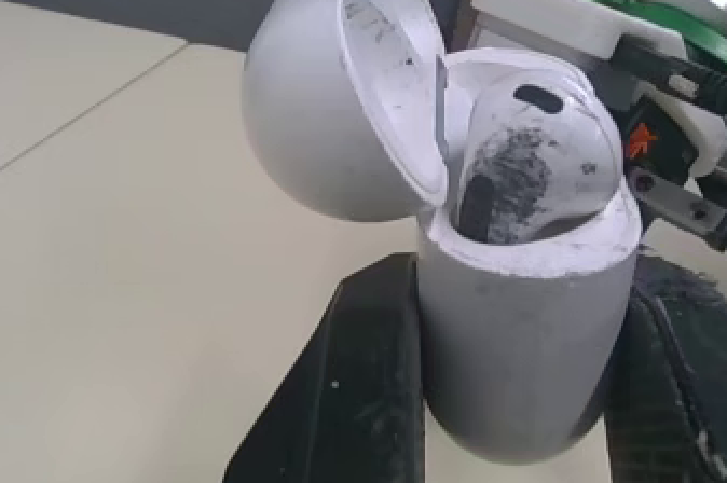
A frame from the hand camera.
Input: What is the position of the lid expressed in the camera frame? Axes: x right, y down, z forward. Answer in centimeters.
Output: (-0.7, -1.1, 6.6)
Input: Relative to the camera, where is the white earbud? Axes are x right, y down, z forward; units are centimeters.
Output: (0.9, -0.4, 7.2)
